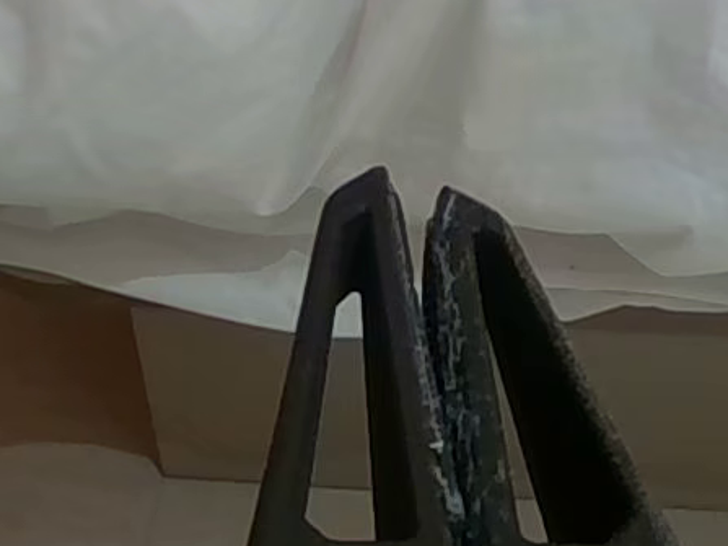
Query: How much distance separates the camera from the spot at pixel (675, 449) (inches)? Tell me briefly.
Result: In camera coordinates, the spot at pixel (675, 449) has a depth of 33.7 inches.
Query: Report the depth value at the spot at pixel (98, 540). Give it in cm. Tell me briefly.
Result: The z-distance from the camera to the spot at pixel (98, 540) is 87.3 centimeters.
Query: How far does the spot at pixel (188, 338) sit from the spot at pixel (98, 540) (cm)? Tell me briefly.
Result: From the spot at pixel (98, 540) to the spot at pixel (188, 338) it is 21.5 centimeters.
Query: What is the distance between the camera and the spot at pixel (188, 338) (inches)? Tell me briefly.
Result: In this image, the depth of the spot at pixel (188, 338) is roughly 31.0 inches.
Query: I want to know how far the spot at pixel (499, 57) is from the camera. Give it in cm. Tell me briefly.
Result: From where the picture was taken, the spot at pixel (499, 57) is about 47.3 centimeters away.
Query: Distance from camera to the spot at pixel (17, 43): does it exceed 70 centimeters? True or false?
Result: false
